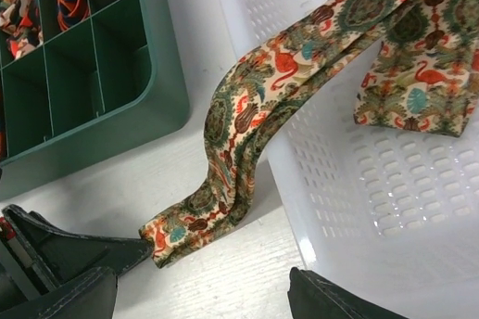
Determine whether the green tray at (125, 46) must be displaced right or left in the image frame to align with the gripper.

right

Which way along the image's horizontal axis does the basket at (393, 210) need to go to meet the green tray at (125, 46)? Reply with left or right.

left

Along the horizontal axis, is the gripper to the left of the fabric at (18, 7)? (yes/no)

no

Does the gripper overshoot the green tray at (125, 46) with its fingertips when it advances 20 cm in its pointing direction? (yes/no)

no

in the picture, is the fabric at (18, 7) down or up relative to the basket at (393, 210)?

up

With the basket at (393, 210) as the fixed target, is the green tray at (125, 46) moved down or up in the image?

down

